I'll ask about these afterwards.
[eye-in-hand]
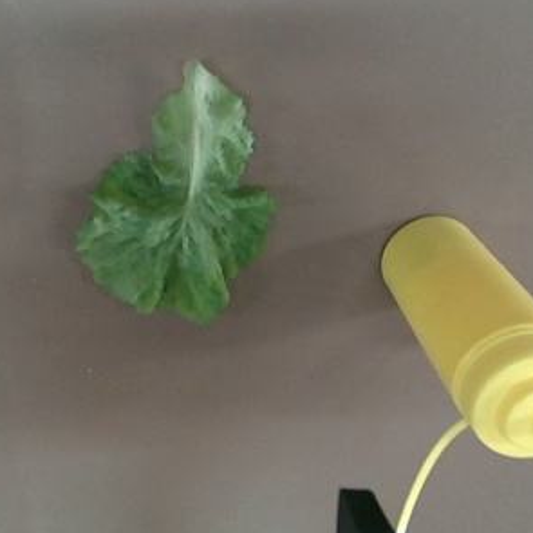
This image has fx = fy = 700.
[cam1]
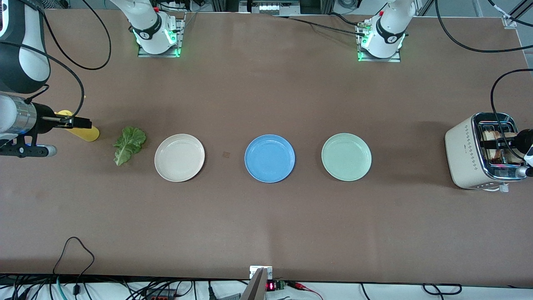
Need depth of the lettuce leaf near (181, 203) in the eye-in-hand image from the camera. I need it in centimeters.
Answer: 44cm
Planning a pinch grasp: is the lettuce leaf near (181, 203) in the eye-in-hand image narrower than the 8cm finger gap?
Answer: no
